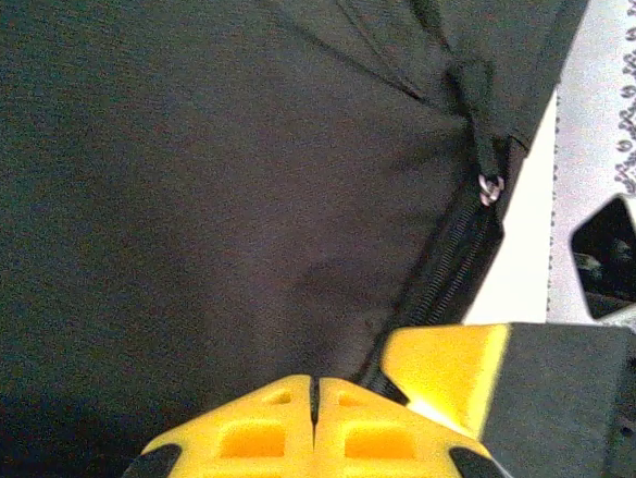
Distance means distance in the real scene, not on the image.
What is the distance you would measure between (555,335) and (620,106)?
0.494m

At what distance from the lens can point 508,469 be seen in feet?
0.357

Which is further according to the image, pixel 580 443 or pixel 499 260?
pixel 499 260

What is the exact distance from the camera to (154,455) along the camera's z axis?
6.0cm

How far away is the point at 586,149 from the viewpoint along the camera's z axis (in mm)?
521

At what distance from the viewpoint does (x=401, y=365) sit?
13.9 centimetres

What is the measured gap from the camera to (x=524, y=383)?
0.116m

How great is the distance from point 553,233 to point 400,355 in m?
0.515

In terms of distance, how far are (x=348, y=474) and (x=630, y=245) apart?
154mm

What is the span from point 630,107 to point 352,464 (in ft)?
1.882

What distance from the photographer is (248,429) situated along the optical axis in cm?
7.1

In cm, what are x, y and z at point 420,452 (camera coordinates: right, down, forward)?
(1.5, 3.2, 6.3)

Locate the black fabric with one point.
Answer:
(188, 197)

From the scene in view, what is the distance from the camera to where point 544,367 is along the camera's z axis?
0.384 ft

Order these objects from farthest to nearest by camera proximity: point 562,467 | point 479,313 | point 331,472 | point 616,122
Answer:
point 616,122, point 479,313, point 562,467, point 331,472

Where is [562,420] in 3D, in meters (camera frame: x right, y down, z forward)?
(0.064, 0.047, 0.111)

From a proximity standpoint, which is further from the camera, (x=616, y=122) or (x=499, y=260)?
(x=616, y=122)

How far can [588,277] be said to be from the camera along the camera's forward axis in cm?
18.1
